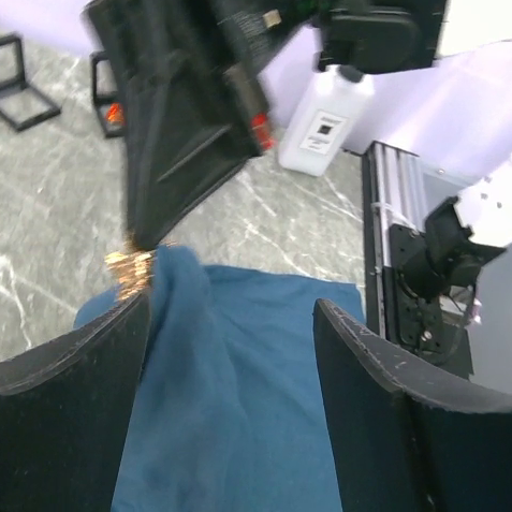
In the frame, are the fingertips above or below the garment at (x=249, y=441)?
above
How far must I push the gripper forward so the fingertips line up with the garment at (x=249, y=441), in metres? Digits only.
0.042
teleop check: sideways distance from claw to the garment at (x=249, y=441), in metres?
0.008 to the right
